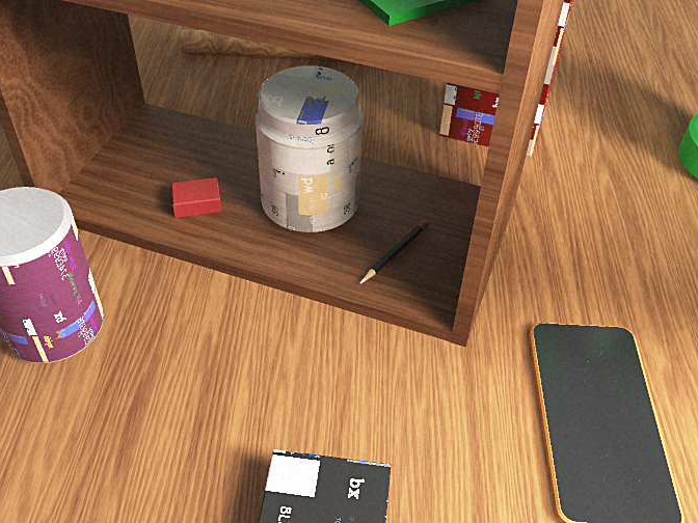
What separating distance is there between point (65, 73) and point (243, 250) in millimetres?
208

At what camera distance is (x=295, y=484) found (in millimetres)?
456

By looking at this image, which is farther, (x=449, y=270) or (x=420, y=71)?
(x=449, y=270)

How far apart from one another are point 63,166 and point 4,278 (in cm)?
20.1

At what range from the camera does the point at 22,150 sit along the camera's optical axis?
0.596m

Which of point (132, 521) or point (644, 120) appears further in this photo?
point (644, 120)

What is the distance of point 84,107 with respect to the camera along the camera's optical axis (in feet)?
2.159

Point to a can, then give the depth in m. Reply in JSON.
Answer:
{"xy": [31, 273], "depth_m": 0.480}

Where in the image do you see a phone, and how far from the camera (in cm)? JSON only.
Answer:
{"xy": [600, 427], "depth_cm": 51.5}

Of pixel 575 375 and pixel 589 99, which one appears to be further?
pixel 589 99

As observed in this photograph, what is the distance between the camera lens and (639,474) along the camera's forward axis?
1.614 feet

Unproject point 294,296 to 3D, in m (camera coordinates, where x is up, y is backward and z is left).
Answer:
(-0.027, -0.598, 0.043)

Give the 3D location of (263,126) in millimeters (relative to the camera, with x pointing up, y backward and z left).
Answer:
(101, -572, 64)

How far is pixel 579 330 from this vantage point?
571 mm

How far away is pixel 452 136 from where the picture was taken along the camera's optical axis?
738 millimetres

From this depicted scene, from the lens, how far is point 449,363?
1.828ft

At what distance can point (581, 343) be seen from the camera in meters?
0.563

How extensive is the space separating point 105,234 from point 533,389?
1.189 feet

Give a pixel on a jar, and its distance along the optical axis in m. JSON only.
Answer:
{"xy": [310, 147], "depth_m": 0.559}

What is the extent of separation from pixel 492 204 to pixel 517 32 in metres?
0.114

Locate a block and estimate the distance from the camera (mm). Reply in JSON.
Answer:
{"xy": [195, 197], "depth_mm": 633}
